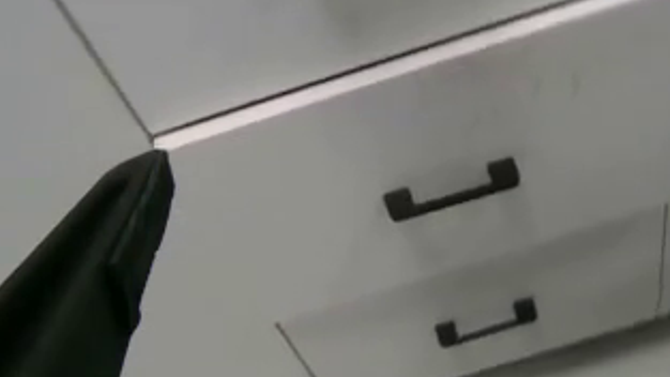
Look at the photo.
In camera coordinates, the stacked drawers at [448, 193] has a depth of 0.540 metres.
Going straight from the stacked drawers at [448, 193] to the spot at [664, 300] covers 0.331 metres.
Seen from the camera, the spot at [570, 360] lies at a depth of 0.825 metres.
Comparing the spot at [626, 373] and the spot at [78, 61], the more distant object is the spot at [626, 373].
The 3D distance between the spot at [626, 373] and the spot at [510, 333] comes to 0.196 metres.
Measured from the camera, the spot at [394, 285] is 0.625 metres away.
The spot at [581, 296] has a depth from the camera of 0.684 metres.
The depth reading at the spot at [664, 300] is 0.713 metres.
